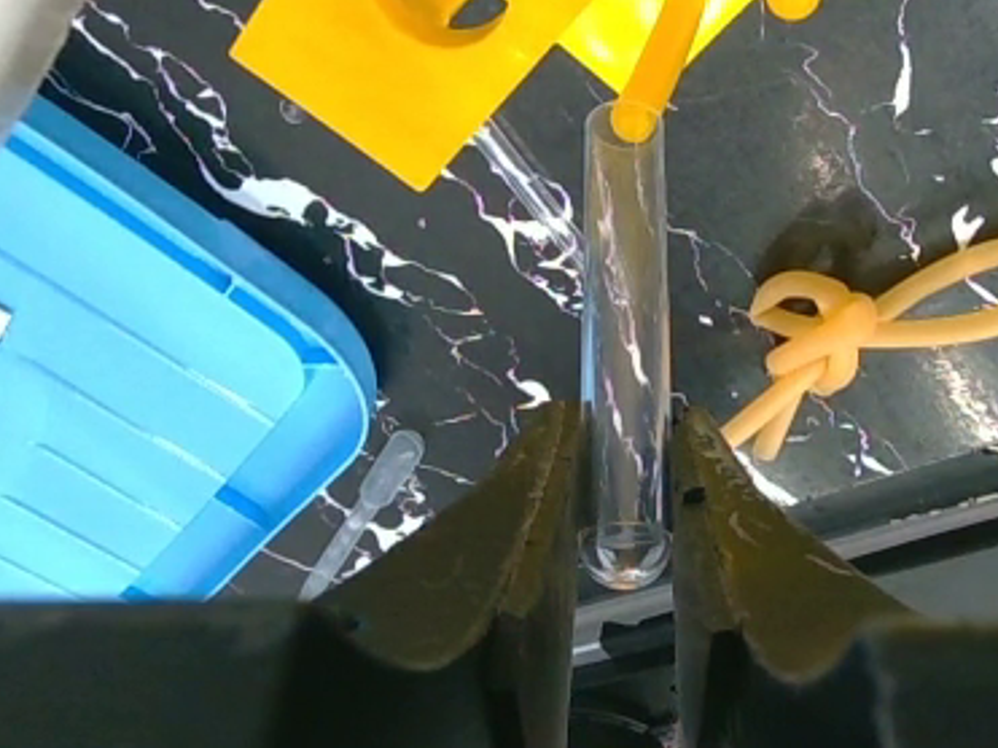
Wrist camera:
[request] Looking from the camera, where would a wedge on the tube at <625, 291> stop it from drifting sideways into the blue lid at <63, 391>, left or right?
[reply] left
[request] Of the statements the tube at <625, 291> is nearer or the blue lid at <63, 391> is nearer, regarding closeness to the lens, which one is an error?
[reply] the blue lid is nearer
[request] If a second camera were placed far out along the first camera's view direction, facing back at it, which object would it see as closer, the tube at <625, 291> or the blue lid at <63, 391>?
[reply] the blue lid
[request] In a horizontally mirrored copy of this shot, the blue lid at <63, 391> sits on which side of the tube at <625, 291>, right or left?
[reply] right
